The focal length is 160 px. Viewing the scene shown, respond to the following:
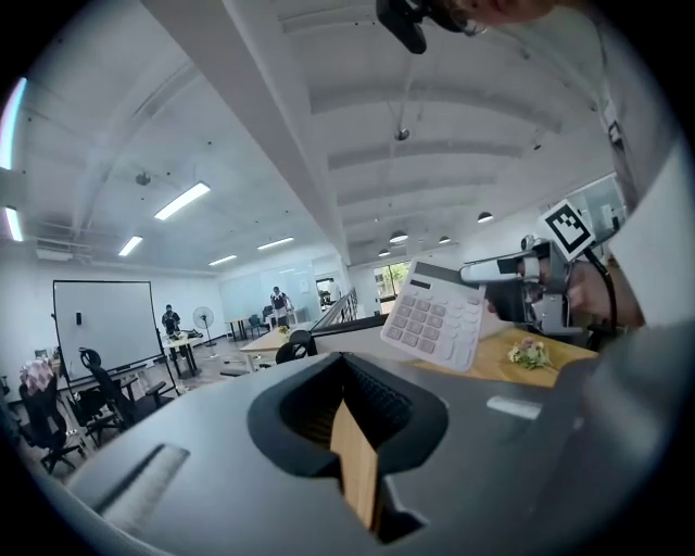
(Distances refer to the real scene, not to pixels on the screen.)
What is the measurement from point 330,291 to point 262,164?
14.022 ft

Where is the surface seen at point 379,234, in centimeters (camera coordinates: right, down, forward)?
(150.2, -175.4, 666.8)

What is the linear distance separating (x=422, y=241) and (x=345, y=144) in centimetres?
544.8

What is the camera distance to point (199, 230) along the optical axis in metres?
3.854

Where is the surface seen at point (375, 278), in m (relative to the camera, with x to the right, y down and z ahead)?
(1.270, 0.118, 6.532)

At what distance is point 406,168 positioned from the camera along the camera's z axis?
11.969 feet

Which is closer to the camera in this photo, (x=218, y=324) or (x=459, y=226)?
(x=218, y=324)

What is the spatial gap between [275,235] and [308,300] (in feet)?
8.935

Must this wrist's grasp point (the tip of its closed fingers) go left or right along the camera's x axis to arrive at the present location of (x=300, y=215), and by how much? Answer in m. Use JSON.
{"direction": "left", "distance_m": 1.377}

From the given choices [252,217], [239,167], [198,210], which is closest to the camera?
[239,167]

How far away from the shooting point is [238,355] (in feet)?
11.683

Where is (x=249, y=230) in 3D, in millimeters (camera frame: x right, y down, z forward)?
(-3149, -1499, 4919)

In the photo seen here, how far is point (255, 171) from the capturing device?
269.3 centimetres

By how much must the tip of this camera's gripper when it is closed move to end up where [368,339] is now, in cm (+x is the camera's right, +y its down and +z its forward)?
(13.1, 30.3, 76.2)

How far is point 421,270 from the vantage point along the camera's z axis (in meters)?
0.209

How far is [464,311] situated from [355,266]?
6421 millimetres

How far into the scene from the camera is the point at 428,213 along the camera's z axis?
20.459 ft

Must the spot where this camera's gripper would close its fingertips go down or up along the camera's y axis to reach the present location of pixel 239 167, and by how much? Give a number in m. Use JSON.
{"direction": "up", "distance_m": 2.097}

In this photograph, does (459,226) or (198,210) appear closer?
(198,210)

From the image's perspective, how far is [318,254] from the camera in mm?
5818

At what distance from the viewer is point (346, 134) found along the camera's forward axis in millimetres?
2482

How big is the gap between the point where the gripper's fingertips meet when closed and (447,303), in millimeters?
135

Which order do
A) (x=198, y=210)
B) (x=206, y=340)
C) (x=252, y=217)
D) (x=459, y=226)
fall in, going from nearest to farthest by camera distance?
(x=198, y=210) → (x=252, y=217) → (x=206, y=340) → (x=459, y=226)

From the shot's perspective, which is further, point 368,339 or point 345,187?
point 345,187

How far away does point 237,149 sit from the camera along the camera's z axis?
202.6 cm

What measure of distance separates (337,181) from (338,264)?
110.13 inches

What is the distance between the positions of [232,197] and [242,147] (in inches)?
58.60
